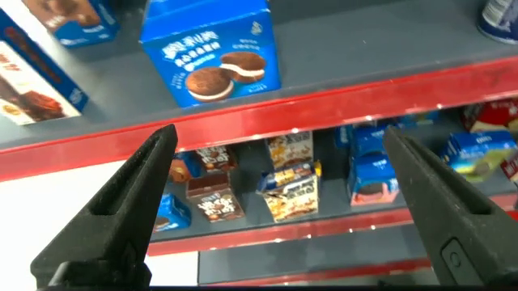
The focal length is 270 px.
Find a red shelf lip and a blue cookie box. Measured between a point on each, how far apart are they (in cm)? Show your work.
Red shelf lip: pixel (479, 82), depth ≈ 21.8 cm
Blue cookie box: pixel (195, 29), depth ≈ 20.5 cm
Difference in the image plane ≈ 23.6 cm
Depth difference = 21.8 - 20.5 = 1.3 cm
Total distance = √(difference in the image plane² + depth difference²) = √(23.6² + 1.3²) = 23.6 cm
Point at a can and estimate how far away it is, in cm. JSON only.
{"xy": [497, 21], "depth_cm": 24.6}
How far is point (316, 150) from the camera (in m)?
0.680
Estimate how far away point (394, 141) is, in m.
0.117
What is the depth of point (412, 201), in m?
0.103
